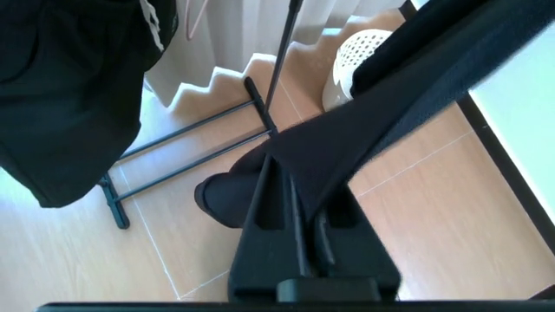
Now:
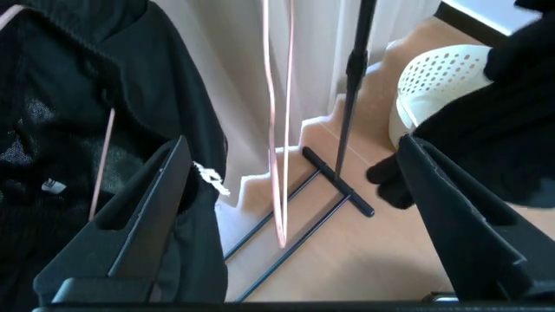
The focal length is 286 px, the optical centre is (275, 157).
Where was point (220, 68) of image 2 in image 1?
out of view
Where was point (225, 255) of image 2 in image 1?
[141, 146]
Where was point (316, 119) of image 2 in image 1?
[267, 56]
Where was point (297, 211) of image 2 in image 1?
[223, 128]
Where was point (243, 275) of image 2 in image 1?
[154, 168]
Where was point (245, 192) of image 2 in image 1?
[180, 99]
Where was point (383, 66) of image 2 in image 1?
[341, 34]
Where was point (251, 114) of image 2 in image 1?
[208, 20]
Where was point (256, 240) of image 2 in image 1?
[176, 142]
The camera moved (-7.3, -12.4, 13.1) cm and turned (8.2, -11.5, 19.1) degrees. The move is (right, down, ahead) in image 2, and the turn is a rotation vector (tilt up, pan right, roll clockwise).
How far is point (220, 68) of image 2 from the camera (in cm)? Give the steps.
Match in image 1: out of view, so can't triangulate
Estimated depth ~ 72.6 cm
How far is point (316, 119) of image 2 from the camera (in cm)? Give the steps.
Match in image 1: (267, 56)
Lens distortion: small
Corrected for the turn = (267, 56) rotated by (-8.2, 11.5, -19.1) degrees = (298, 98)
Disparity in y = 98 - 119 = -21 px
Pixels from centre = 98 - 157 = -59 px
Depth = (focal length * move down - pixels from centre * move ahead) / disparity = (286 * (-12.4) - (-59) * 13.1) / (-21) = (-3546.4 - (-772.9)) / (-21) = -2773.5 / (-21) = 132.1 cm
